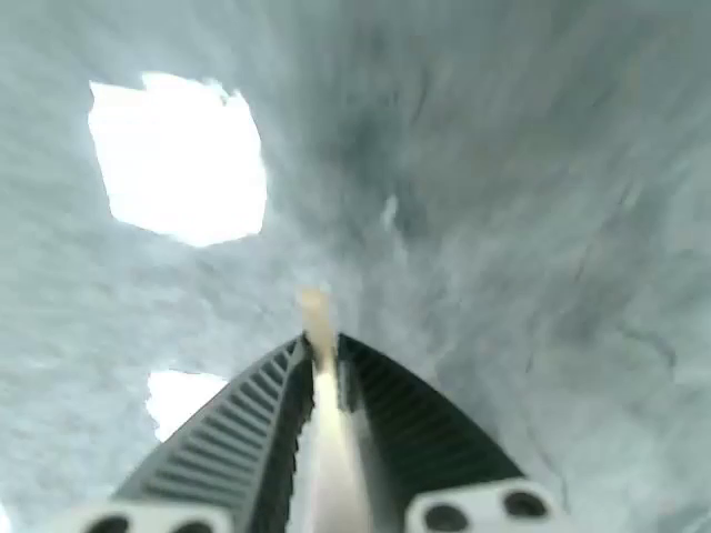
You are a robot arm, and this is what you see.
Of the spot at pixel x=401, y=459 and the spot at pixel x=541, y=325, the one sitting further away is the spot at pixel x=541, y=325.
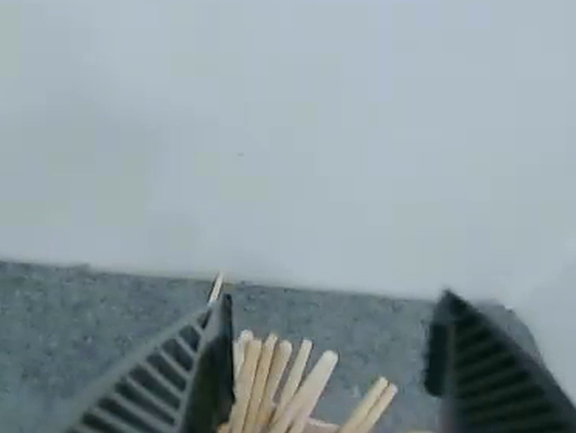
Of the spot at pixel x=274, y=45 and the spot at pixel x=346, y=291, the one sitting further away is the spot at pixel x=346, y=291.
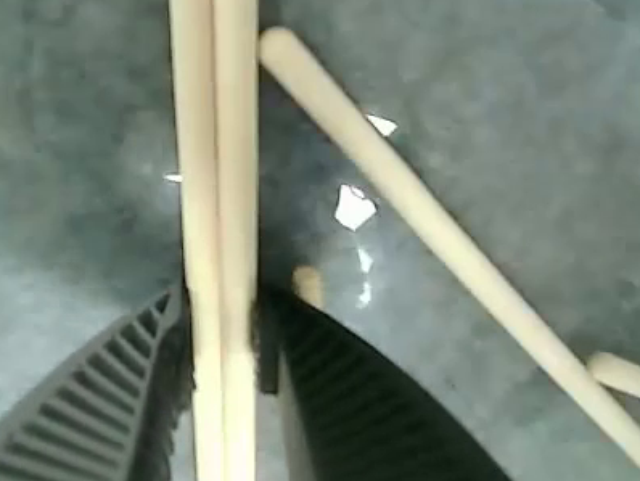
Of the spot at pixel x=536, y=385 and the spot at pixel x=324, y=168, the one sitting further away is the spot at pixel x=536, y=385.
